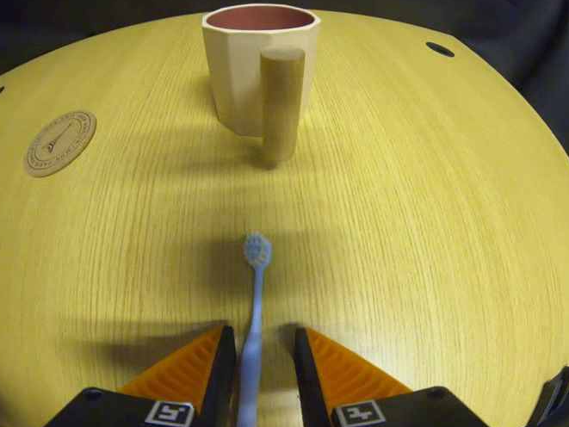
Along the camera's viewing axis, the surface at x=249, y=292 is 0.15 metres out.
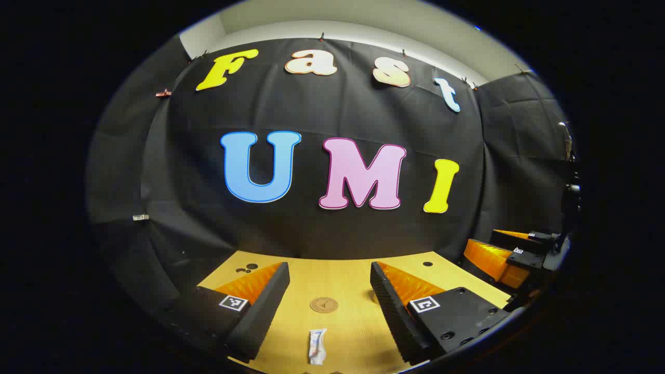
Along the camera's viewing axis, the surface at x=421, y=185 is 0.72 metres out.
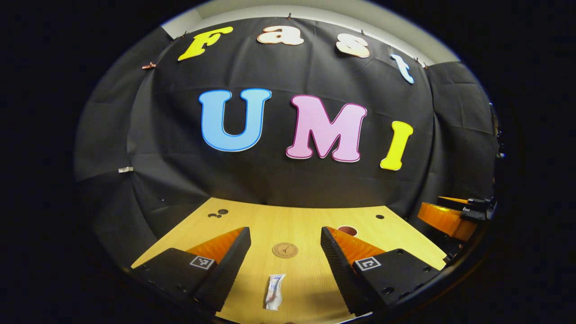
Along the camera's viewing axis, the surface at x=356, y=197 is 0.74 metres out.
